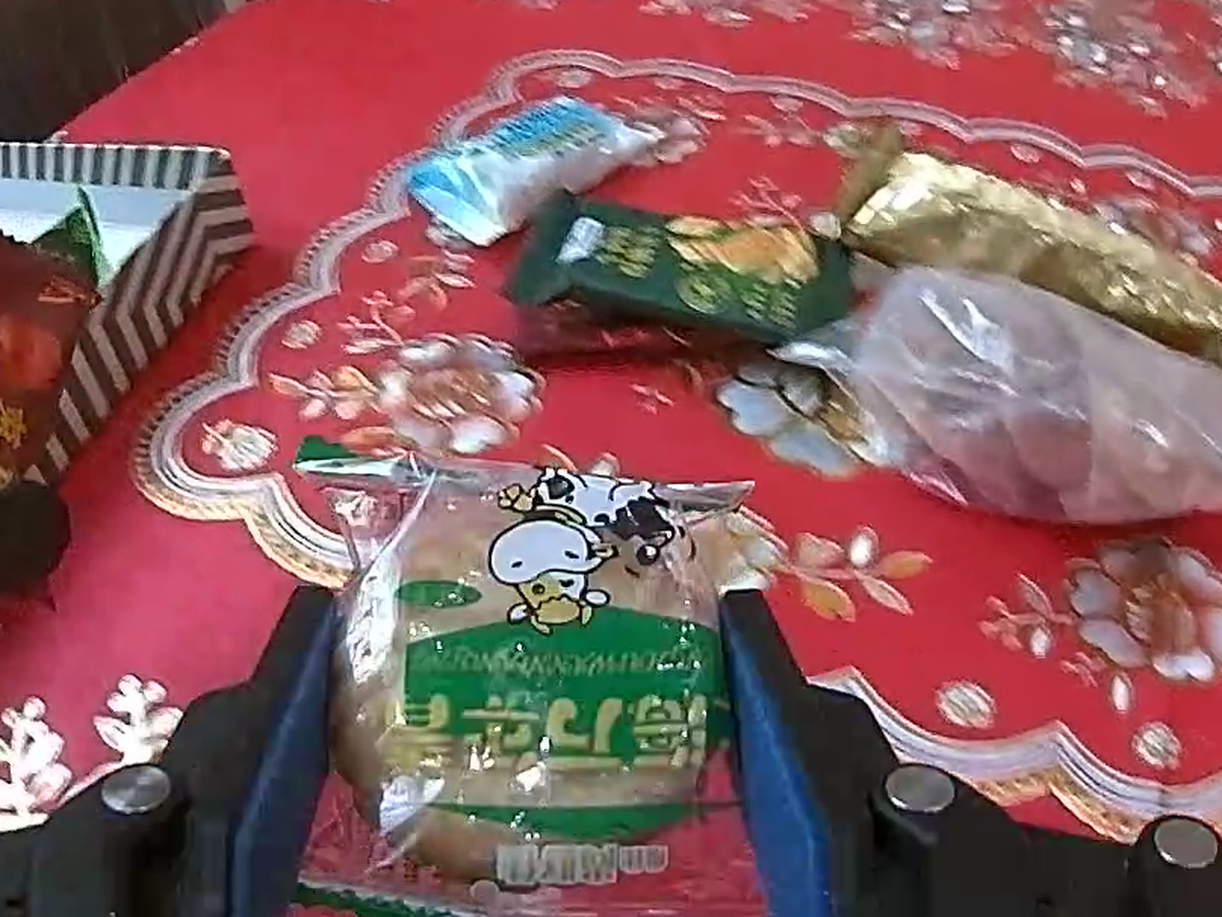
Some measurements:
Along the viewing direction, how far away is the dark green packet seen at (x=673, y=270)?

9.9 inches

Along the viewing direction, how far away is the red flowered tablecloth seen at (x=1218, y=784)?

5.7 inches

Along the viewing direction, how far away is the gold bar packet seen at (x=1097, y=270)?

8.5 inches

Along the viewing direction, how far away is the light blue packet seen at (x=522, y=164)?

11.9 inches

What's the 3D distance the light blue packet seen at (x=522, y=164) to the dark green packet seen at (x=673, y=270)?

3.0 inches

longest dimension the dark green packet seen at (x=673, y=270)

3.7 inches

